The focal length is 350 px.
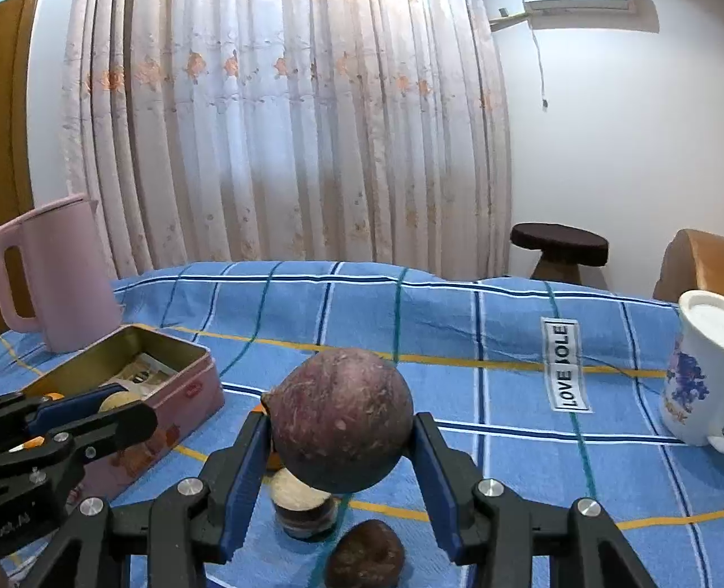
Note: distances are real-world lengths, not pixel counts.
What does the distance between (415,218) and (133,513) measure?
1.73m

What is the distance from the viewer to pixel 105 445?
0.10 meters

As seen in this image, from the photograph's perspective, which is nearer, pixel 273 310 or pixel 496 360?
pixel 496 360

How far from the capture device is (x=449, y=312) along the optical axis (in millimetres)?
312

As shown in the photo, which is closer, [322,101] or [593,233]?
[322,101]

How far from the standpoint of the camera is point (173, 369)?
11.84 inches

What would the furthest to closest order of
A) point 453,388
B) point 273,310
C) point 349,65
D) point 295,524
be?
1. point 349,65
2. point 273,310
3. point 453,388
4. point 295,524

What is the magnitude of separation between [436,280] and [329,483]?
276 mm

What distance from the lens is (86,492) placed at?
0.457ft

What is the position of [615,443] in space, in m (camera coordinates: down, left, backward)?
(0.101, -0.188, -0.184)

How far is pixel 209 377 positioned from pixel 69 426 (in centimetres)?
15.4

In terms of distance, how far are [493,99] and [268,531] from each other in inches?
96.62

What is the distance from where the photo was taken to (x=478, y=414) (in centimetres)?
23.6

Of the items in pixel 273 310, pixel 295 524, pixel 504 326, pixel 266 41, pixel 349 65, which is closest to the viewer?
pixel 295 524

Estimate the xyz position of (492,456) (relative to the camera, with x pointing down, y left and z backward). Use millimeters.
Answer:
(102, -86, -195)

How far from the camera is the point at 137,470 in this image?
0.18m

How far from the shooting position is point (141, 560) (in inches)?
4.63

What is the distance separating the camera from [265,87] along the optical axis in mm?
1083

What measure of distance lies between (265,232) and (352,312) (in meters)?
1.02

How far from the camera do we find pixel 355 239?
1.44 meters

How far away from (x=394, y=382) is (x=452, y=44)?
2184 mm

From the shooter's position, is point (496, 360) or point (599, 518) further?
point (496, 360)

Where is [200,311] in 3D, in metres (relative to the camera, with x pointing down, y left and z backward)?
(0.019, 0.202, -0.404)
